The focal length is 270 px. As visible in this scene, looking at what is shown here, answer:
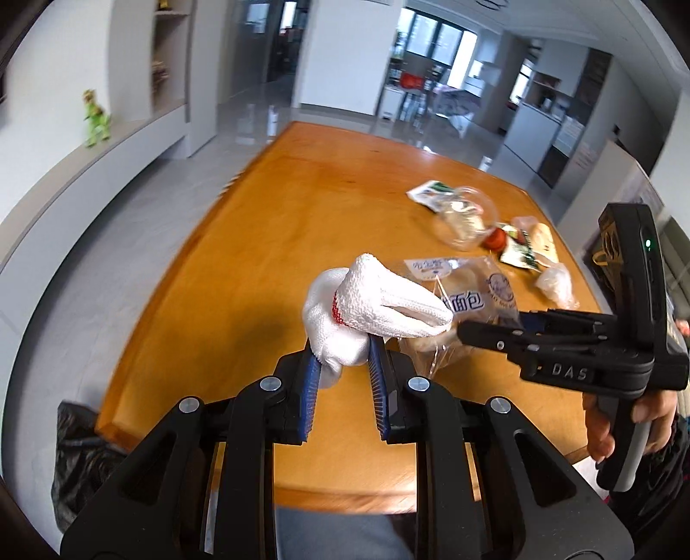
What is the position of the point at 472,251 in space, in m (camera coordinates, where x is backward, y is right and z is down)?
(-0.381, 0.196, -0.042)

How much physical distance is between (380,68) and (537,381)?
275.0 cm

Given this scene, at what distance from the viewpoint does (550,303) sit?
0.345 metres

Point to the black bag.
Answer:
(82, 452)

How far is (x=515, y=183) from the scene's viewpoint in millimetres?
2270

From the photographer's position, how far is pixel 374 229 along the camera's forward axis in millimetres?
362

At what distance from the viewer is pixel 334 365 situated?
10.1cm

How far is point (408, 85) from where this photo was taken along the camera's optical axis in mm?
2457

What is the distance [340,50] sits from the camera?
1.773 metres

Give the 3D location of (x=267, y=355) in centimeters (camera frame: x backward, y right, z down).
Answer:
(-21.5, -6.7, 6.6)

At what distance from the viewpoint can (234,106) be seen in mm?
2011

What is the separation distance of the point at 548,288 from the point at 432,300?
1.147 feet

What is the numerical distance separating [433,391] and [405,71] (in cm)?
339.7

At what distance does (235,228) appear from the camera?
1.013 feet

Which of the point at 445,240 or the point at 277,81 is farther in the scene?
the point at 277,81

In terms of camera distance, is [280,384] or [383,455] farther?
[383,455]

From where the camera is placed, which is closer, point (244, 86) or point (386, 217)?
point (386, 217)

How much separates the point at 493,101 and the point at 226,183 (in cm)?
486.1
